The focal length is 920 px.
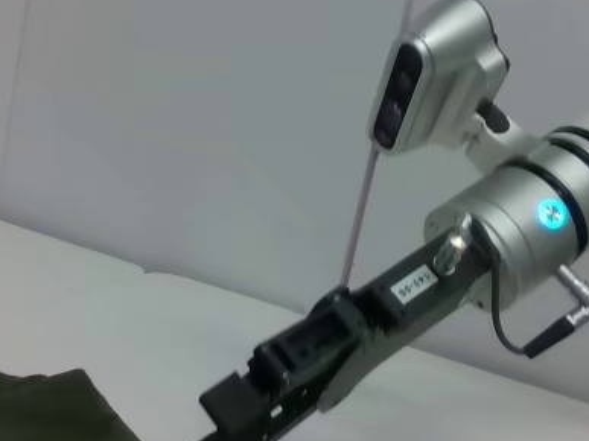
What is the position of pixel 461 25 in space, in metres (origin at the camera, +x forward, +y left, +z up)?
(0.496, -0.087, 0.103)

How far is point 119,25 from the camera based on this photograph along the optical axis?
2.975 feet

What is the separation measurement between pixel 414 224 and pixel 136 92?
303mm

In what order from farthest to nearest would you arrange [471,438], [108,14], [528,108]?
[108,14] > [528,108] > [471,438]

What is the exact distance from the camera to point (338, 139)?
2.773ft

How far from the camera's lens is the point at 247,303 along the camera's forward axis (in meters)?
0.85

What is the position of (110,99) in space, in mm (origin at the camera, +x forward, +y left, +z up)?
(919, 184, 122)

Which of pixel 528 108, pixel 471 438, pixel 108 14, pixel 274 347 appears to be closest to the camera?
pixel 274 347

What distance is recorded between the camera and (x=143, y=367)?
0.62m

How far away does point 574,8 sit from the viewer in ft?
2.54

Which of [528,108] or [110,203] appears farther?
[110,203]

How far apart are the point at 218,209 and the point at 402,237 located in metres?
0.18

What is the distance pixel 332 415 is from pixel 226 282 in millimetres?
302

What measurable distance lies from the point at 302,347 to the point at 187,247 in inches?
19.92

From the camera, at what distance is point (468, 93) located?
51.5cm

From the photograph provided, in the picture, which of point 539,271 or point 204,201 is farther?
point 204,201

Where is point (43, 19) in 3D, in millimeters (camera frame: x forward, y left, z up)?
(934, 256, 207)

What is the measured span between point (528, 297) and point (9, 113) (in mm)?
548

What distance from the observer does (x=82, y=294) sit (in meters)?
0.76

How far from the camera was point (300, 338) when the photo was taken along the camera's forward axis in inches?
16.35

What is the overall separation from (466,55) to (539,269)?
0.391 feet

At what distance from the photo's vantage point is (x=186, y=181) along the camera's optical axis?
899mm

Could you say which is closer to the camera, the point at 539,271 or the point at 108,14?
the point at 539,271
